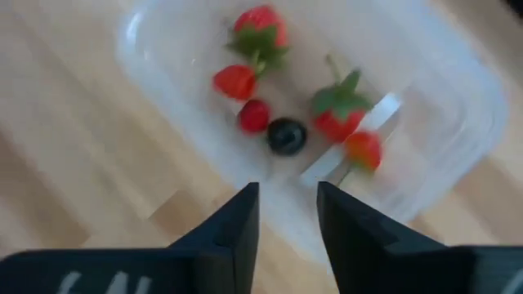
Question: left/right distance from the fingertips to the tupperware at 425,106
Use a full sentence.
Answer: Relative to the jaws, the side-to-side position of the tupperware at 425,106 is 9.7cm to the right.

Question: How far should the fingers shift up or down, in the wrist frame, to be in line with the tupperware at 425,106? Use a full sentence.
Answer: In the wrist view, the vertical jog that puts the tool tip in line with the tupperware at 425,106 is 2.0cm up.

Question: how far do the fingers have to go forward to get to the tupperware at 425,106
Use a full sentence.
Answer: The tupperware at 425,106 lies ahead of the gripper tips, along the gripper axis, by 8.0cm.

